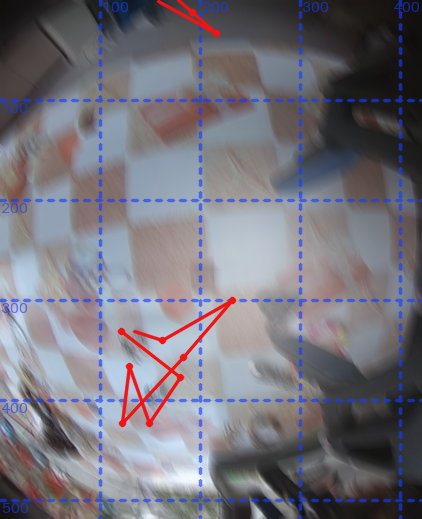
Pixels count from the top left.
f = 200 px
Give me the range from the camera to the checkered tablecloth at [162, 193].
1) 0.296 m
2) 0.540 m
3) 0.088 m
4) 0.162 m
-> 4) 0.162 m
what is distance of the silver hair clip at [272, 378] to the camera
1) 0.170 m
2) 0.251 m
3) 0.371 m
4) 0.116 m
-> 1) 0.170 m
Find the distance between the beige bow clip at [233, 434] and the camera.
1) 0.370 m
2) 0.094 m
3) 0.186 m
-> 3) 0.186 m
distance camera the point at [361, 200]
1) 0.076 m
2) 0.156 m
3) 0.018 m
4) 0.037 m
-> 2) 0.156 m
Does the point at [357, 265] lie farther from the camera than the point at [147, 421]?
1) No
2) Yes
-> 1) No
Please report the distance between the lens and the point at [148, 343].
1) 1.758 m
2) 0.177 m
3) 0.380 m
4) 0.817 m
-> 2) 0.177 m
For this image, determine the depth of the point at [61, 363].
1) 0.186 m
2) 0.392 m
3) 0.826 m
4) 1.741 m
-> 1) 0.186 m
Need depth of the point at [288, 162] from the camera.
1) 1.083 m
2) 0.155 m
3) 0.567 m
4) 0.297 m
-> 2) 0.155 m
